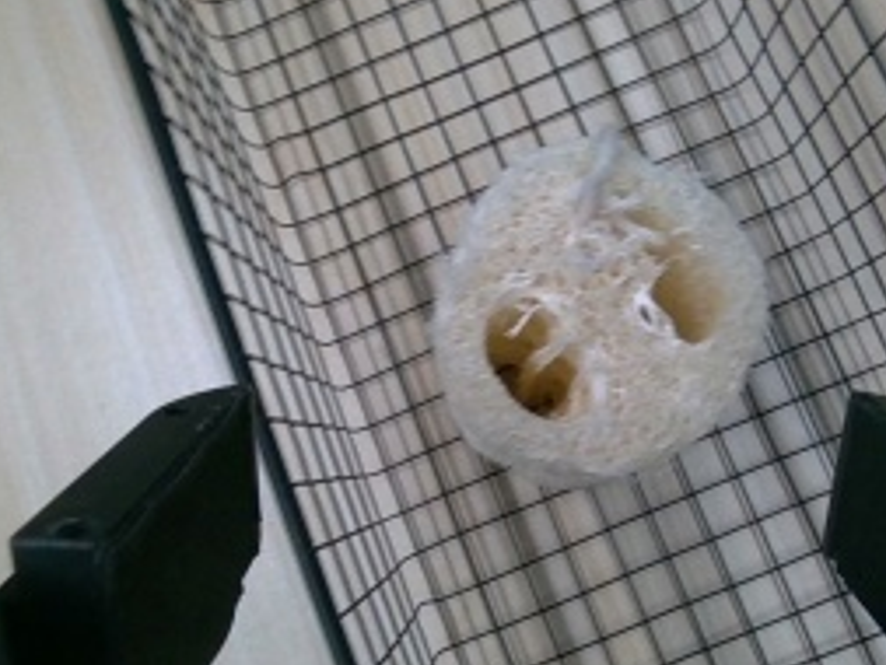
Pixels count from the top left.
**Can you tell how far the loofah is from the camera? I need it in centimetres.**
13.9

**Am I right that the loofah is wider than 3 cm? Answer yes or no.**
yes

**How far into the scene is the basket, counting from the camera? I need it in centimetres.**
22.1

